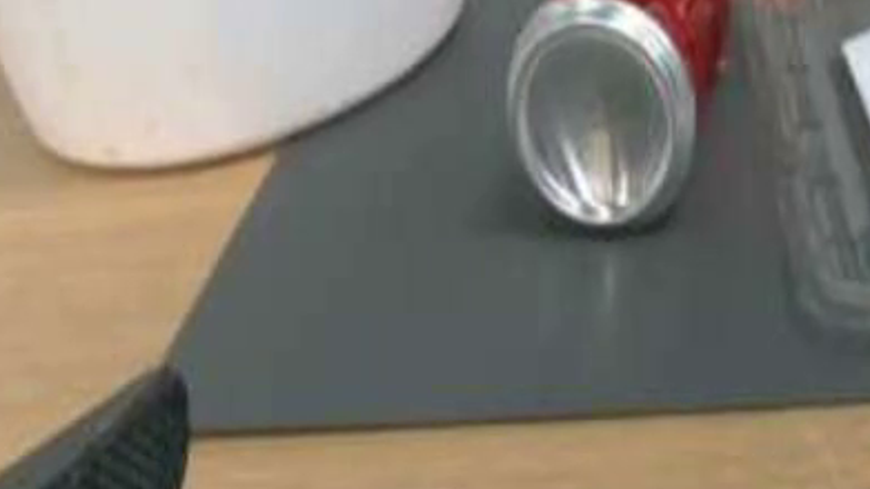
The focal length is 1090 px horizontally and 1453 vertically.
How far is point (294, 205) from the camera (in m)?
0.37
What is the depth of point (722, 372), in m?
0.27
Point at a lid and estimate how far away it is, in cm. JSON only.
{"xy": [601, 90], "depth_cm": 30.9}
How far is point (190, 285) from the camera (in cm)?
34.9
